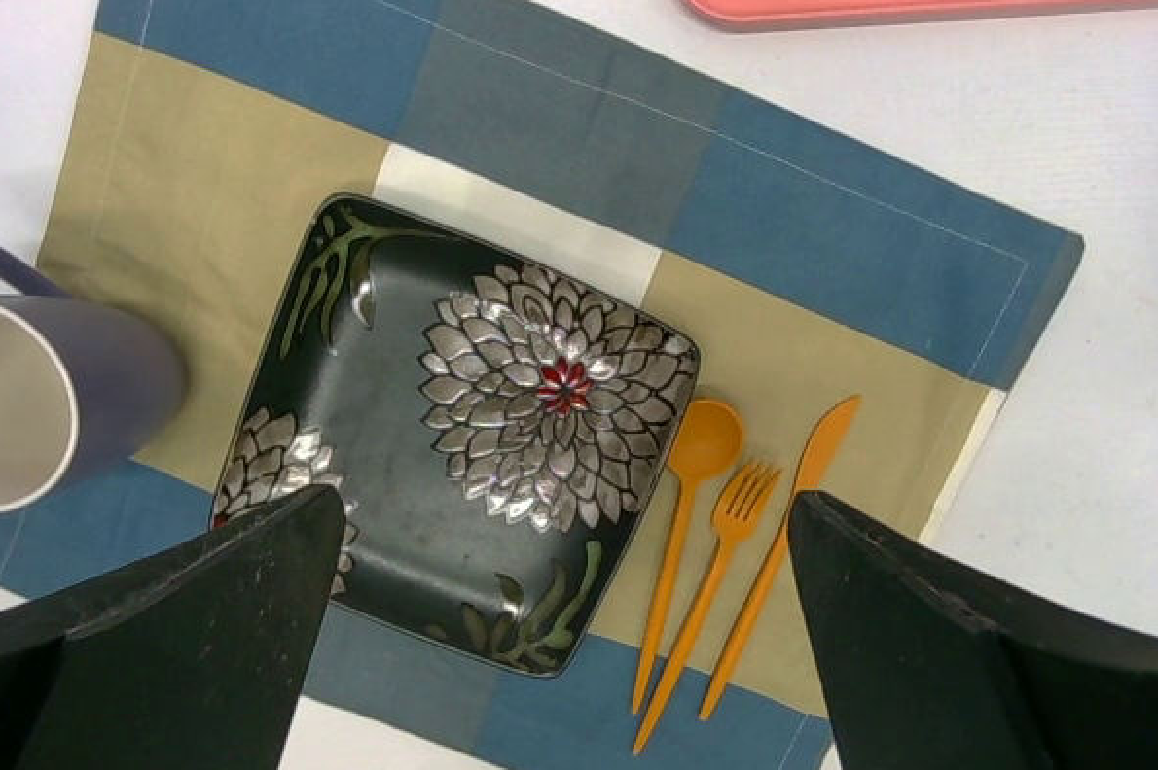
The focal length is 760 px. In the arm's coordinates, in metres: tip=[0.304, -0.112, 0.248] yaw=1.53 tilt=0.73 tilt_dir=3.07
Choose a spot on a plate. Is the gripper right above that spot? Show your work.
Plate: at (370, 420)
Where the gripper would land: (570, 381)
Error right in the image ~ -0.098 m
Error up in the image ~ -0.020 m
Image right, in the arm's axes = (cos(yaw), sin(yaw)) = (cos(1.53), sin(1.53)) = (0.041, 0.999)
Image up, in the arm's axes = (-sin(yaw), cos(yaw)) = (-0.999, 0.041)
Move = error right * image right + error up * image up = -0.098 * (0.041, 0.999) + (-0.020) * (-0.999, 0.041) = (0.016, -0.099) m
Goal = tip + move = (0.304, -0.112) + (0.016, -0.099) = (0.320, -0.211) m
Distance to move = sqrt(0.016**2 + (-0.099)**2) = 0.100 m
Lined up (within 0.02 m)? 0.100 >= 0.02, so no
